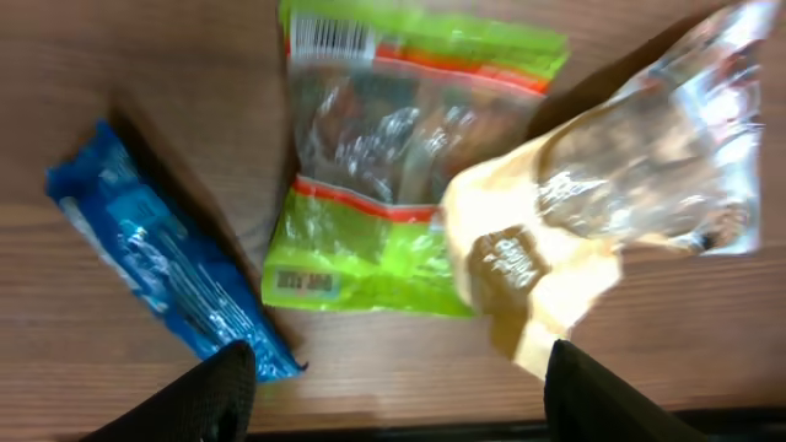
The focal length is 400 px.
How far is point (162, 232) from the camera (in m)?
0.199
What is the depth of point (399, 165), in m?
0.186
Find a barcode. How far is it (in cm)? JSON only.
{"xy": [323, 37], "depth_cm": 17.5}
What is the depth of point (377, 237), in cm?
20.5
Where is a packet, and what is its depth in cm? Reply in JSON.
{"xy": [170, 263], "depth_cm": 20.4}
